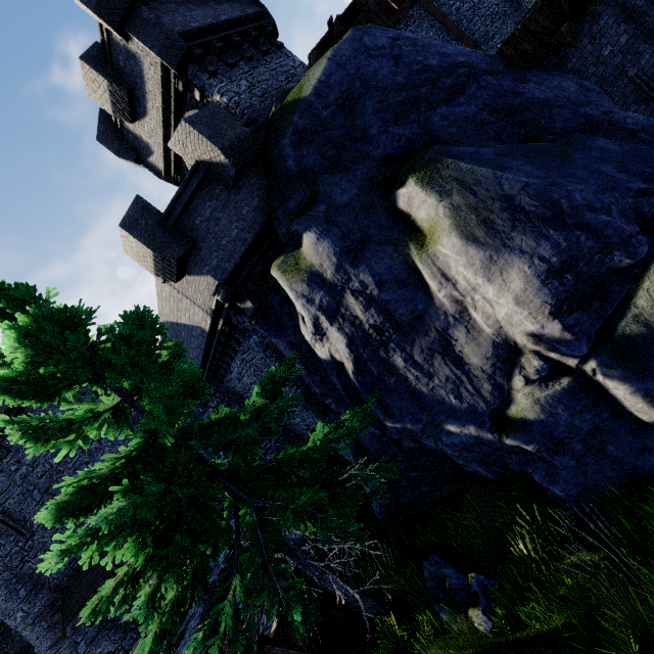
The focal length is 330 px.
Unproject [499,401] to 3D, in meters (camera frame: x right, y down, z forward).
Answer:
(3.21, 1.38, 6.10)

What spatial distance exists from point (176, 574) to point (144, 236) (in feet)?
27.7

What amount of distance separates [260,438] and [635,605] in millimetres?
5030

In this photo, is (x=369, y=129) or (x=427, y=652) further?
(x=369, y=129)

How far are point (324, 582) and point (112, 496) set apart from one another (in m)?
4.08

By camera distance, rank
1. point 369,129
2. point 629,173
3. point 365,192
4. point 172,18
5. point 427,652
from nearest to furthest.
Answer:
point 427,652
point 629,173
point 365,192
point 369,129
point 172,18

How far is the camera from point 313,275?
314 inches

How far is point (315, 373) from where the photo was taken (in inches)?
384

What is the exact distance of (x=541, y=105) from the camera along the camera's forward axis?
7.30 m

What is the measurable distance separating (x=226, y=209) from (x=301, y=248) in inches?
117

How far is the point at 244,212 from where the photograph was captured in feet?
31.6

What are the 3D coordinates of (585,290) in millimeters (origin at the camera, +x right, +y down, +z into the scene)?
(4062, -571, 5148)

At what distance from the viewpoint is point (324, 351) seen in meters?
8.20

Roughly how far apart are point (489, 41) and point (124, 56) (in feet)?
52.3

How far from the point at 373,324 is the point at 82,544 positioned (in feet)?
19.3

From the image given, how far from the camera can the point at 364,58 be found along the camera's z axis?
8617mm

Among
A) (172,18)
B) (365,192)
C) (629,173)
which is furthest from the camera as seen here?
(172,18)

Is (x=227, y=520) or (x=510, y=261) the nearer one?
(x=510, y=261)

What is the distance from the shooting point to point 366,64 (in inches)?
337

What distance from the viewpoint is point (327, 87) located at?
29.0 ft

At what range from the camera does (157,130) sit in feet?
41.2

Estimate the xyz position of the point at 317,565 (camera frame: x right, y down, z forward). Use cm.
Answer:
(-18, 446, 611)

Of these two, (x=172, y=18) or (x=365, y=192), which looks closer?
(x=365, y=192)
